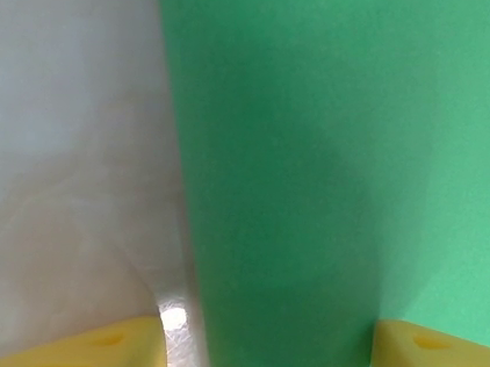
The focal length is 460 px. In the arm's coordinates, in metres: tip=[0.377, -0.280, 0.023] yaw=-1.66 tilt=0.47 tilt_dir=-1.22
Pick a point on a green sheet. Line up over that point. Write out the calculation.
Green sheet: at (347, 26)
Going straight down, the gripper lands at: (266, 333)
Offset right in the picture ≈ 0.015 m
Offset up in the picture ≈ 0.062 m
Picture right, in the arm's axes = (cos(yaw), sin(yaw)) = (cos(-1.66), sin(-1.66)) = (-0.089, -0.996)
Picture up, in the arm's axes = (-sin(yaw), cos(yaw)) = (0.996, -0.089)
Move = offset right × picture right + offset up × picture up = 0.015 × (-0.089, -0.996) + 0.062 × (0.996, -0.089) = (0.060, -0.020) m
Target = tip + move = (0.377, -0.280) + (0.060, -0.020) = (0.437, -0.300) m
Distance to move = √(0.060² + (-0.020)²) = 0.063 m
Lined up to begin with (within 0.02 m)? 0.063 ≥ 0.02, so no
